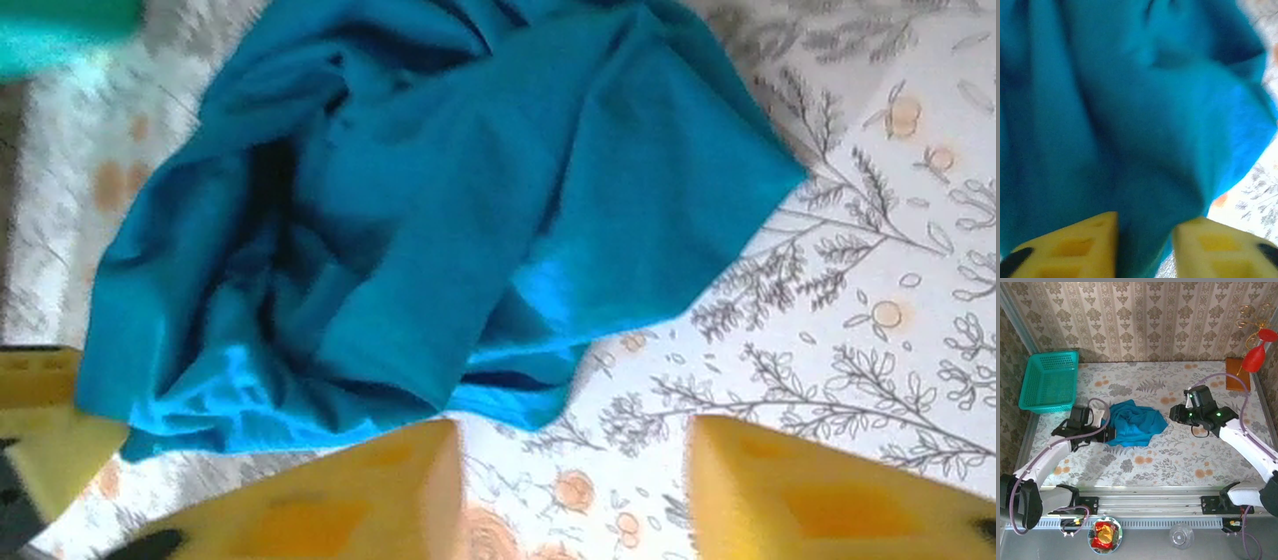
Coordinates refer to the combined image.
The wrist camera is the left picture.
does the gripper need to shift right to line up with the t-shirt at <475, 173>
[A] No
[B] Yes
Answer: A
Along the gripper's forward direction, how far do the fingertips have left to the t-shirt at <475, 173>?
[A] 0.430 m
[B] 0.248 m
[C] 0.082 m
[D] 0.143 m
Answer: D
